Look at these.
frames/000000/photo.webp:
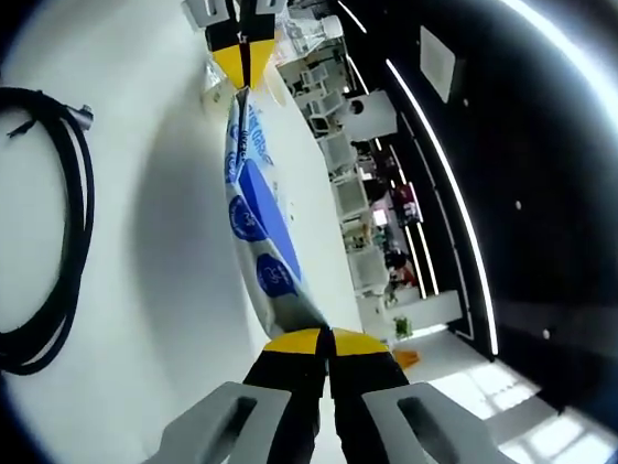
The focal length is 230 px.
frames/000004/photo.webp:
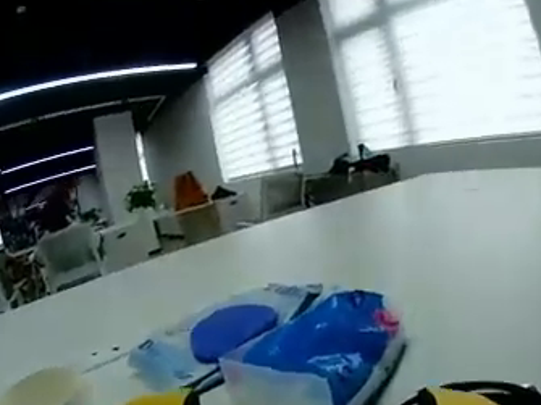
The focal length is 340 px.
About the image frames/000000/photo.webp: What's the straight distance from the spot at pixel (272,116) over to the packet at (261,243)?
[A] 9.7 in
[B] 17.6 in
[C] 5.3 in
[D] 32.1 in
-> [B]
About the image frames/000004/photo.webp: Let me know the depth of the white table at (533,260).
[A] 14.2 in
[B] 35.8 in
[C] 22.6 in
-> [A]
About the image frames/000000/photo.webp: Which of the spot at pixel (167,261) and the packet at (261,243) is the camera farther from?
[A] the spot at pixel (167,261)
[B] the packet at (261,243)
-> [A]
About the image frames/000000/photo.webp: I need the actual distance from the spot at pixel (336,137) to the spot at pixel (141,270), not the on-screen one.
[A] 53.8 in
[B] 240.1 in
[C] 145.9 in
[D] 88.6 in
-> [C]
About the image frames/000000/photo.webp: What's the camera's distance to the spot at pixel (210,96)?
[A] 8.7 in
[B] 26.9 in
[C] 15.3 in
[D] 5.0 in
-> [A]
